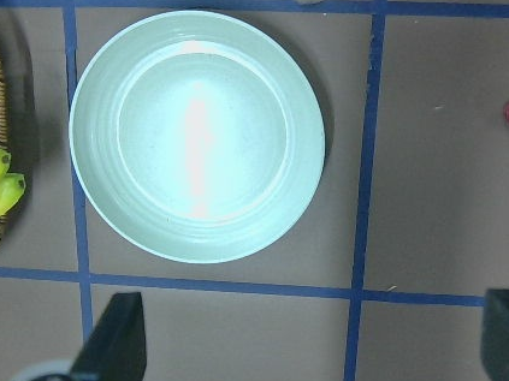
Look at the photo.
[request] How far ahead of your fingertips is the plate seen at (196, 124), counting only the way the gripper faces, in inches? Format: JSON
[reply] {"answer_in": 11.5}
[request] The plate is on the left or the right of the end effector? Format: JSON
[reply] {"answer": "left"}
